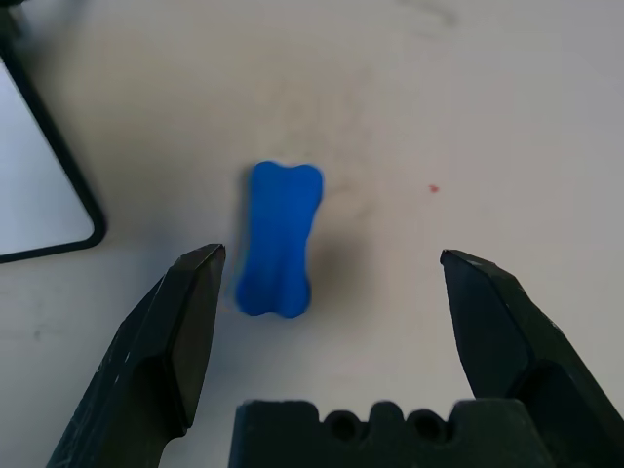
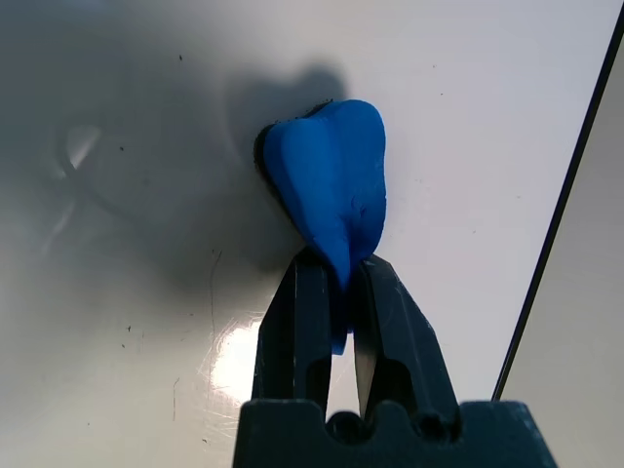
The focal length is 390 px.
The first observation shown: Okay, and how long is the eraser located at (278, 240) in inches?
2.5 in

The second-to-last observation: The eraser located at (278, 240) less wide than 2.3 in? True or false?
true

